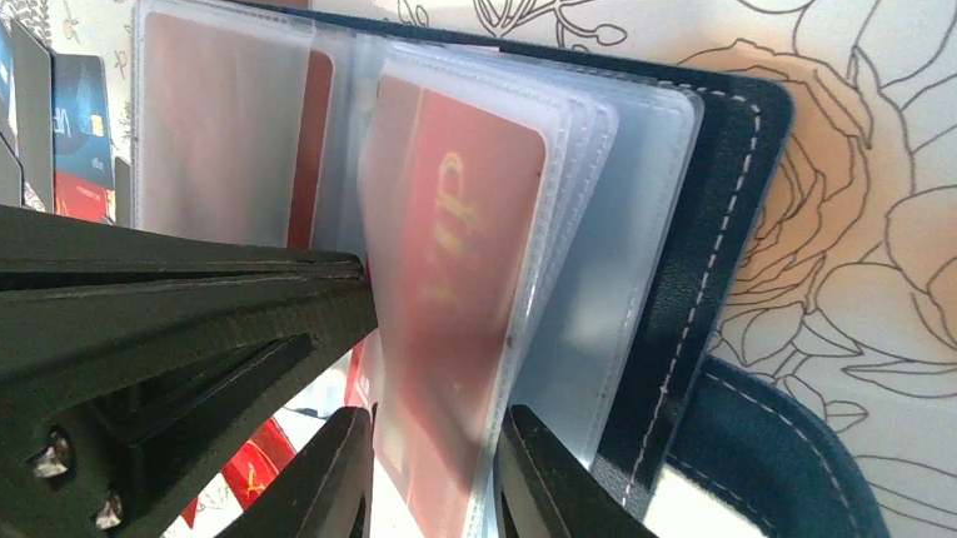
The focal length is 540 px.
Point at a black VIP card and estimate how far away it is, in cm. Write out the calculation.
Pixel: (34, 106)
Edges: (30, 32), (40, 199)
Span in the image = √((40 - 30)² + (199 - 32)²) = 167 px
Real span ≈ 8.6 cm
Distance = focal length · real span / span in the image = 540 · 8.6 / 167 = 27.8 cm
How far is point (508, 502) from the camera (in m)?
0.09
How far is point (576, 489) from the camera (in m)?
0.06
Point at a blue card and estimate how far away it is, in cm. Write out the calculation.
Pixel: (81, 119)
Edges: (76, 55), (85, 179)
Span in the image = √((85 - 76)² + (179 - 55)²) = 124 px
Real span ≈ 5.3 cm
Distance = focal length · real span / span in the image = 540 · 5.3 / 124 = 23.1 cm
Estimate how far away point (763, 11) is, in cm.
7.2
